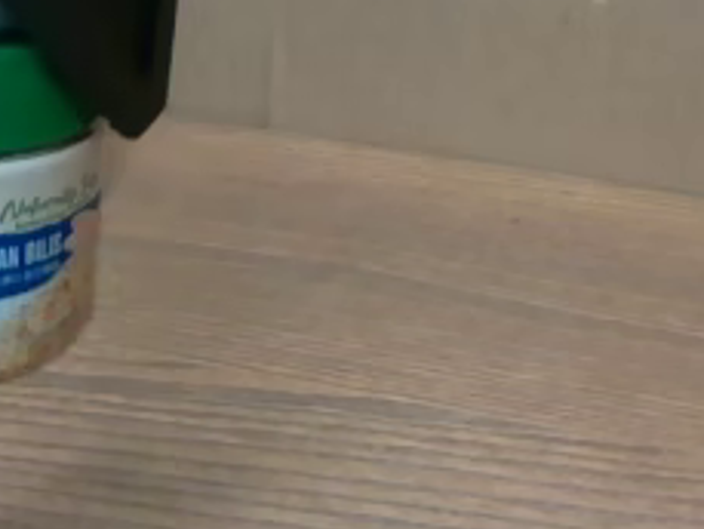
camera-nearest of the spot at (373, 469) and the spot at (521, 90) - the spot at (373, 469)
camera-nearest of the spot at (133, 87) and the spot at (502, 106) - the spot at (133, 87)
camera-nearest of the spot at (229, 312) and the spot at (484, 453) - the spot at (484, 453)
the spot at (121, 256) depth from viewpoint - 49.6 centimeters
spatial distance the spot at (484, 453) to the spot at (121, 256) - 21.0 centimeters
